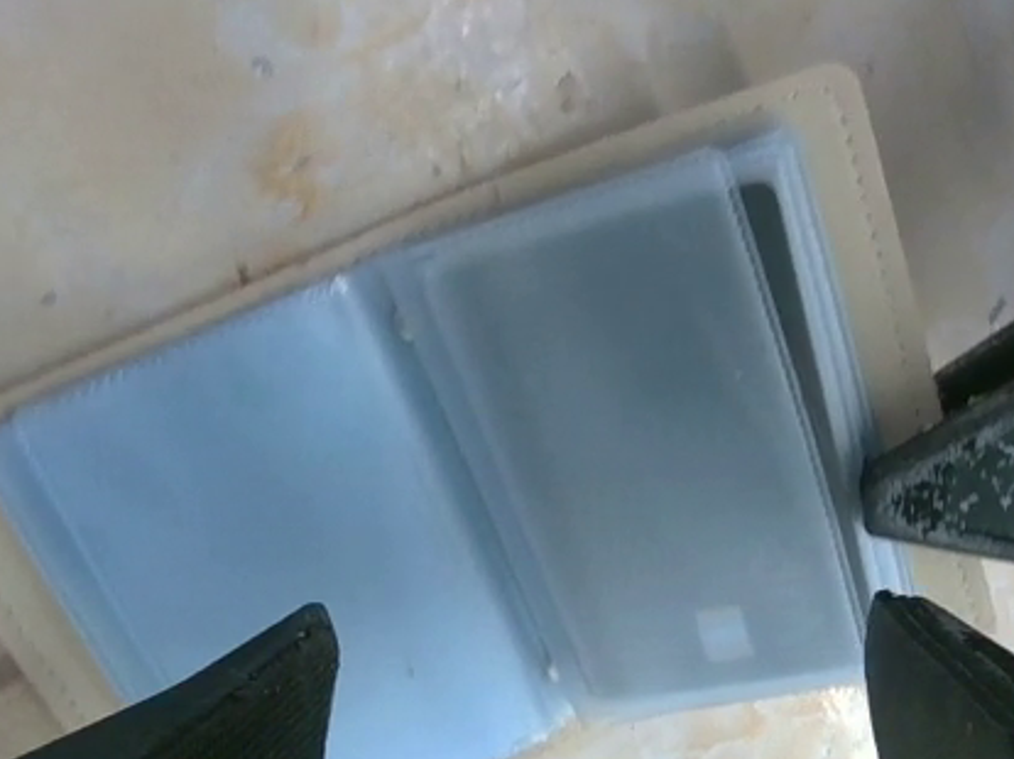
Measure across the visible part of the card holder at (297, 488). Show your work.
Real size ≈ 15.2 cm
Edges: (25, 670), (912, 342)
Size in pixels = √((912 − 25)² + (670 − 342)²) = 946 px
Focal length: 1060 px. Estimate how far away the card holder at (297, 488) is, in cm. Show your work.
Depth = focal length × real size ÷ size in pixels = 1060 × 15.2 ÷ 946 = 17.0 cm
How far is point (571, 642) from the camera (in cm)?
19.4
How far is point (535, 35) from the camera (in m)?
0.18
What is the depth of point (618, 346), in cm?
16.7
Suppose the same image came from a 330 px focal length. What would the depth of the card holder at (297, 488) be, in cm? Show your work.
Depth = focal length × real size ÷ size in pixels = 330 × 15.2 ÷ 946 = 5.3 cm
